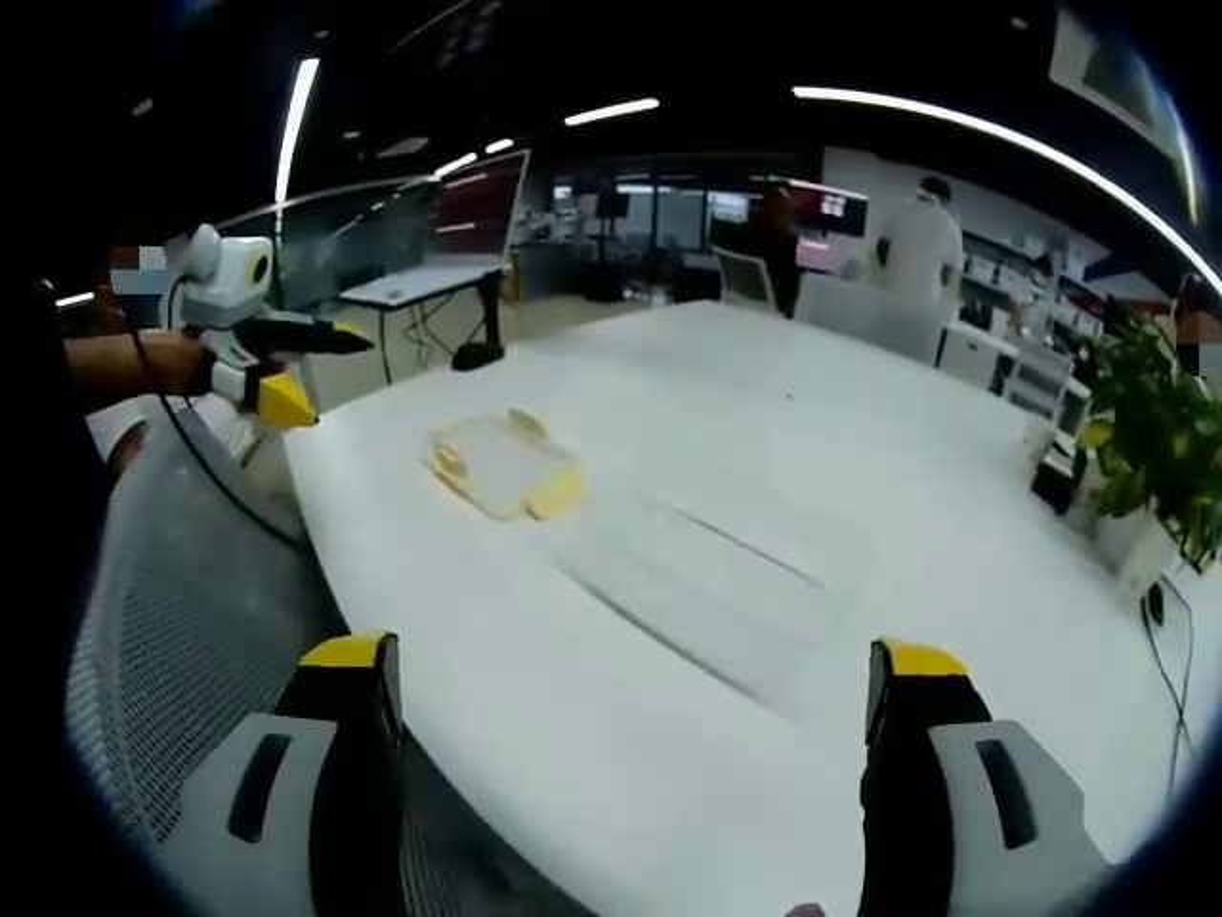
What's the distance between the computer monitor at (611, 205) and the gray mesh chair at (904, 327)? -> About 449.5 centimetres apart.
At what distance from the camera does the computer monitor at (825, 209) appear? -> It's about 256.2 centimetres away.
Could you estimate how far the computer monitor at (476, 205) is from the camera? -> Estimated at 68.0 centimetres.
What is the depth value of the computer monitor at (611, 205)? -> The camera is 426.0 centimetres from the computer monitor at (611, 205).
